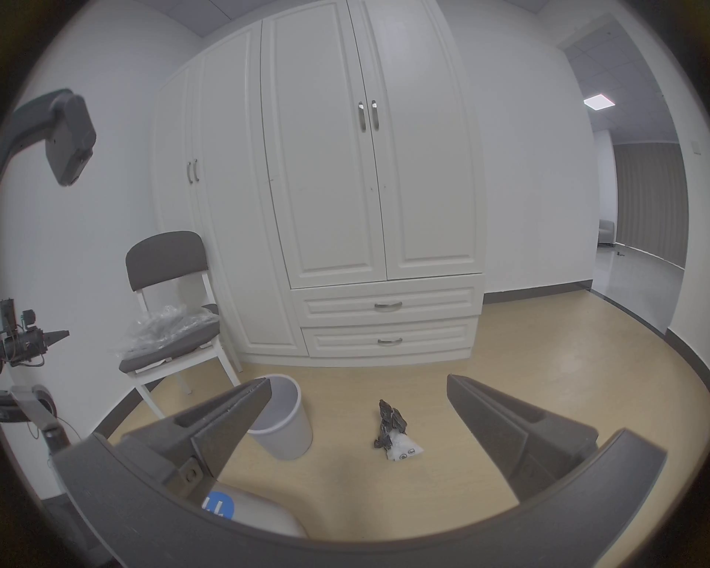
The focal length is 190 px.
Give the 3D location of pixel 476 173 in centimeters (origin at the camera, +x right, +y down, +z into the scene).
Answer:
(43.2, -39.5, 55.4)

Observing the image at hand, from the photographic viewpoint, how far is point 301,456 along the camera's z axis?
0.506 metres

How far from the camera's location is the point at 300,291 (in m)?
0.778

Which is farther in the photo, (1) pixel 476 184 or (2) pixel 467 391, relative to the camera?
(1) pixel 476 184

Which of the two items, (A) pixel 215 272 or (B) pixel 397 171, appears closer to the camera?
(B) pixel 397 171

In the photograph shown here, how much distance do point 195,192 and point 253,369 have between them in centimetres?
96.4

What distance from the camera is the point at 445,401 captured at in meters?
0.646

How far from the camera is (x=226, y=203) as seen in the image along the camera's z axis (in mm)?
680

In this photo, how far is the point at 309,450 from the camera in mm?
527

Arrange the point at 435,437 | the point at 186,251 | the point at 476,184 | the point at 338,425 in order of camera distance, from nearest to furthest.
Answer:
the point at 435,437 → the point at 476,184 → the point at 338,425 → the point at 186,251

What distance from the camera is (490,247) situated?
3.804 ft

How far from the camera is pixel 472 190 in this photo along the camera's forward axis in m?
0.579

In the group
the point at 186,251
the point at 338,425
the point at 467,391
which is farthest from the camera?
the point at 186,251

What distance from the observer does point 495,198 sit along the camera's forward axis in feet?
3.409

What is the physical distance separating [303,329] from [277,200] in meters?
0.561

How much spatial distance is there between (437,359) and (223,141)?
4.522ft

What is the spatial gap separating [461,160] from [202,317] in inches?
40.70

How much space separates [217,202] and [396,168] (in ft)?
2.437

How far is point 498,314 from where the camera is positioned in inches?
44.78

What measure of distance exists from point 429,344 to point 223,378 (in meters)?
1.106

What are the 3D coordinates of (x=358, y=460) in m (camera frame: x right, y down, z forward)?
(0.011, 0.568, 0.483)

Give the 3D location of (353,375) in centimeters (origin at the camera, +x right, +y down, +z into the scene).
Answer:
(-0.7, 43.3, 86.8)

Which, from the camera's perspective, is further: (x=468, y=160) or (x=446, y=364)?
(x=446, y=364)
